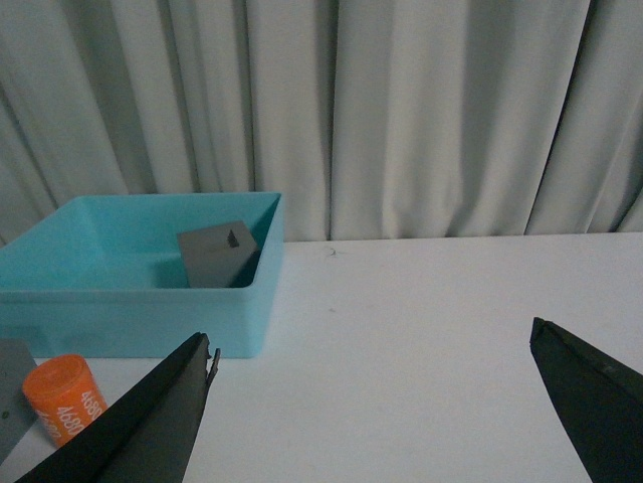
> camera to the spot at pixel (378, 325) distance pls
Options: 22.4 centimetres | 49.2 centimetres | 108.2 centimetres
49.2 centimetres
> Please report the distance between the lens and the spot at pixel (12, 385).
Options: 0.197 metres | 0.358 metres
0.358 metres
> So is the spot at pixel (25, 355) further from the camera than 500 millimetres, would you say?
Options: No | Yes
No
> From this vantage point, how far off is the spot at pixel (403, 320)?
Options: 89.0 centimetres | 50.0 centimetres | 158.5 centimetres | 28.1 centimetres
50.0 centimetres
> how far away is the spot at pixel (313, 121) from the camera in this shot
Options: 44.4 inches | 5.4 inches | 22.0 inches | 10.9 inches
22.0 inches
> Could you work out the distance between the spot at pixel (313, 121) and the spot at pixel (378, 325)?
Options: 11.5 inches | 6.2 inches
11.5 inches
